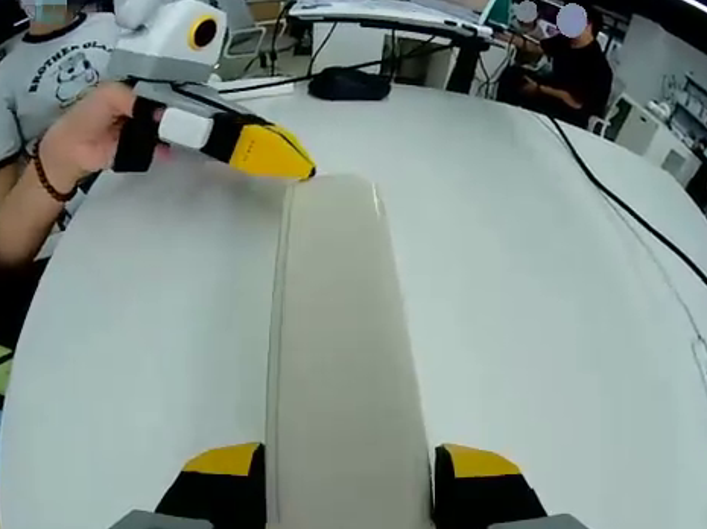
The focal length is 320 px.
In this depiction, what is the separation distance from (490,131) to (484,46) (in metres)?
0.29

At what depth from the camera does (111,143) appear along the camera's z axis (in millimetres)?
180

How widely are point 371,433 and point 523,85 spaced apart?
2.00 meters

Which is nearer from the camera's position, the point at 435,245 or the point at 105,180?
the point at 435,245

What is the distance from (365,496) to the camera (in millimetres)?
81

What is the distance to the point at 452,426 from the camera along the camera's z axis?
0.430 ft

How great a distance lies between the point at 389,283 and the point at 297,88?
1.160ft

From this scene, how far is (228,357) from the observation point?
0.474ft

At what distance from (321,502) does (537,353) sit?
14.4 cm

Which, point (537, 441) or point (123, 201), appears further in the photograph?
point (123, 201)

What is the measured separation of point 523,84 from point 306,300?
1.97 meters

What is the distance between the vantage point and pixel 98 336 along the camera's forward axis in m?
0.14

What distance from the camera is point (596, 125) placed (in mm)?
1333

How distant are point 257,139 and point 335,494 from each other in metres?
0.17

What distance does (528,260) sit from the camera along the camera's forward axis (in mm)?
207

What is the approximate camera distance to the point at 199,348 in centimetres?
14.6

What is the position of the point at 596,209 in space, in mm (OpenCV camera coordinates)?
(269, -71, 279)

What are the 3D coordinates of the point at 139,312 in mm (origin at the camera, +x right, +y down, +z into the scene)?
(-124, 24, 154)

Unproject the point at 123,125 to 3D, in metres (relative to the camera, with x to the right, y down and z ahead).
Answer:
(-0.165, -0.108, 0.174)

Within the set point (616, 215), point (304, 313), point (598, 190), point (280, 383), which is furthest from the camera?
point (598, 190)

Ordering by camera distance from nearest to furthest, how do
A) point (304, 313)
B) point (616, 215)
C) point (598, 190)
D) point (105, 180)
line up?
1. point (304, 313)
2. point (105, 180)
3. point (616, 215)
4. point (598, 190)

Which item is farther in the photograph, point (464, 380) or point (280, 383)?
point (464, 380)

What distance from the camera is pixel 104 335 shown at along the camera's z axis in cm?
14.2
